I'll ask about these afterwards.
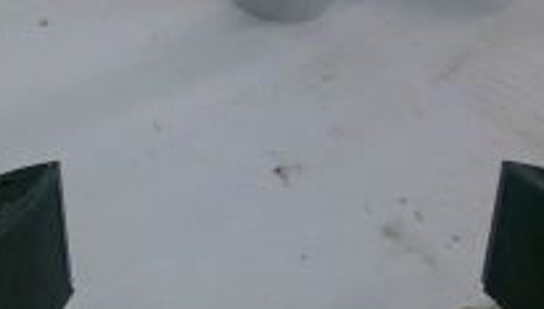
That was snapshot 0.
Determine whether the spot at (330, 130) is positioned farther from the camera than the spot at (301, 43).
No
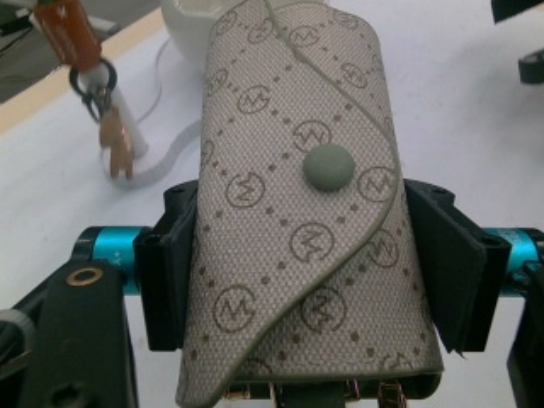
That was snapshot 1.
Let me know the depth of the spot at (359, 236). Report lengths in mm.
The spot at (359, 236) is at a depth of 77 mm.
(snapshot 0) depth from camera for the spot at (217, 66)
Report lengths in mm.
Along the camera's viewing axis, the spot at (217, 66) is 290 mm out.
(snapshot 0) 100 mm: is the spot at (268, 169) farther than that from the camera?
Yes
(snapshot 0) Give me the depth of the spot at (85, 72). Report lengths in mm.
Judging by eye, the spot at (85, 72) is 270 mm from the camera.
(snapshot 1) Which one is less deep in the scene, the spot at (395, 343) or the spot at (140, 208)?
Of the spot at (395, 343) and the spot at (140, 208), the lower depth value goes to the spot at (395, 343).
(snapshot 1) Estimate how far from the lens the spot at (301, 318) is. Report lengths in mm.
The distance between the lens and the spot at (301, 318) is 74 mm.
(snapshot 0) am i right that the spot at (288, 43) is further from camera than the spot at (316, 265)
Yes
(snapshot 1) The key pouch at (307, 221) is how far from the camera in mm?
The distance between the lens and the key pouch at (307, 221) is 79 mm.
